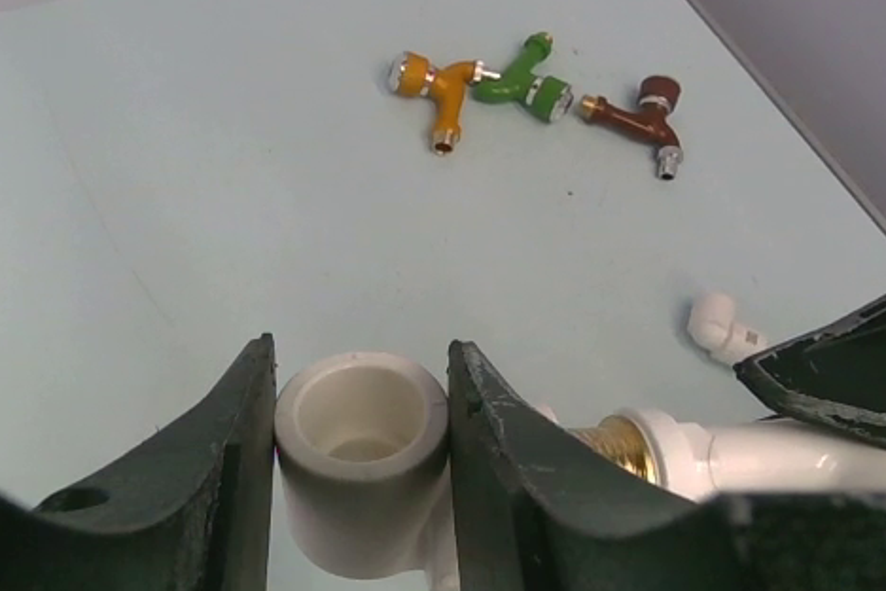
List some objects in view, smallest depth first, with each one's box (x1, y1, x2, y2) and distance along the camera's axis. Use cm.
- orange pipe fitting: [388, 51, 485, 155], 67.8 cm
- green pipe fitting: [471, 32, 574, 123], 68.9 cm
- brown pipe fitting: [581, 76, 683, 180], 71.2 cm

